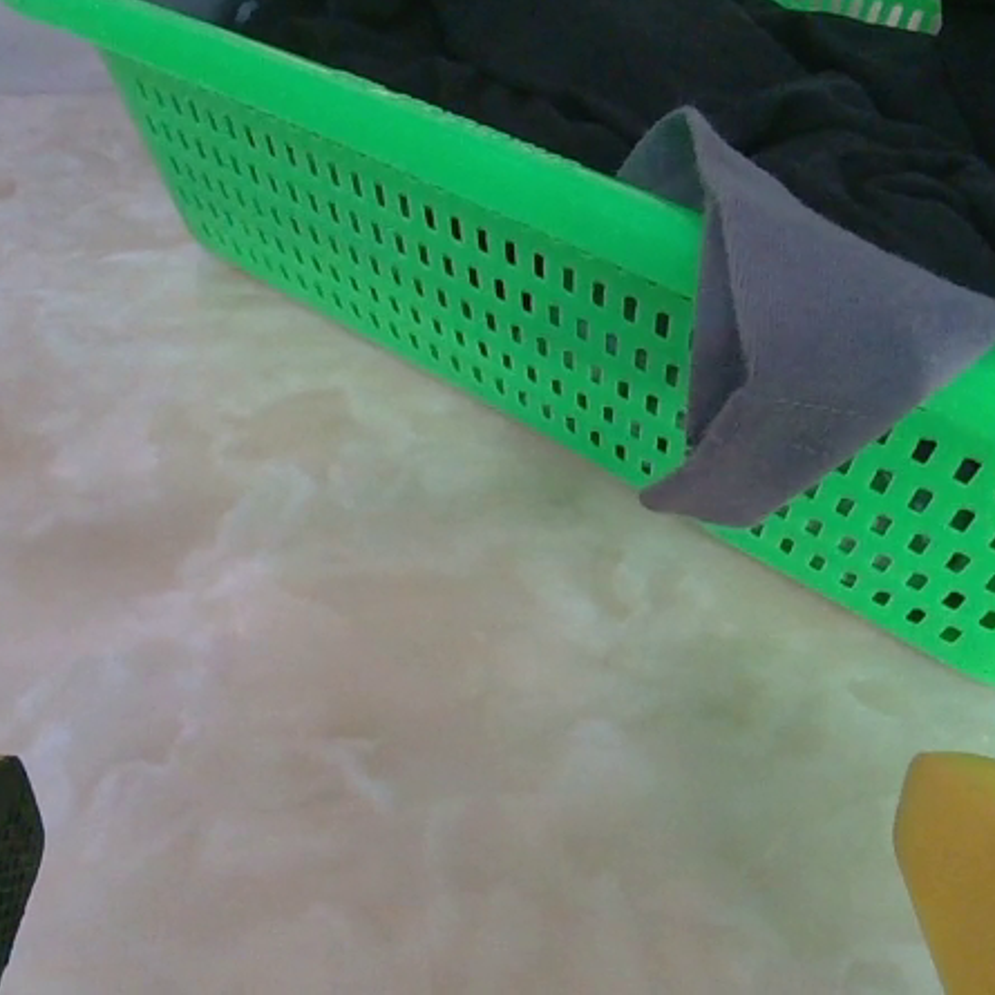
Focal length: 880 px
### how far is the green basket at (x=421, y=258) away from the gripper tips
around 14.3 cm

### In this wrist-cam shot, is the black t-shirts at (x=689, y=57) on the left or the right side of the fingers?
right

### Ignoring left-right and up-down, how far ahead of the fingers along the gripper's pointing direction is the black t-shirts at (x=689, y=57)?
around 19.7 cm

